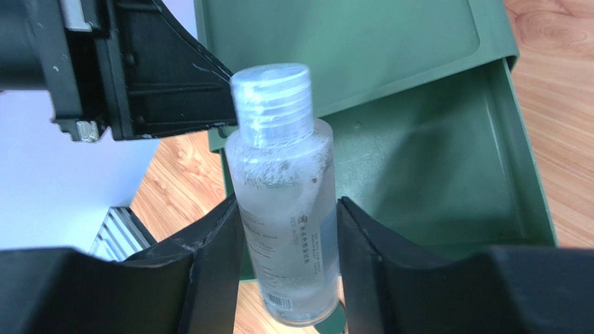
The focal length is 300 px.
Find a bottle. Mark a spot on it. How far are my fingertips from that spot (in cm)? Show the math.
Where the fingertips would meet: at (291, 200), depth ≈ 14.9 cm
Bottle: at (279, 152), depth ≈ 10.4 cm
Forward = object depth - fingertip depth = 10.4 - 14.9 = -4.5 cm
Right of the fingertips ≈ -0.4 cm
Down from the fingertips ≈ -2.2 cm
Total distance = √(forward² + right² + down²) = √((-4.5)² + (-0.4)² + (-2.2)²) = 5.0 cm
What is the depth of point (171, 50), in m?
0.152
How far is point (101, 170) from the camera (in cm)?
57.4
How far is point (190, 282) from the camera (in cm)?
6.7
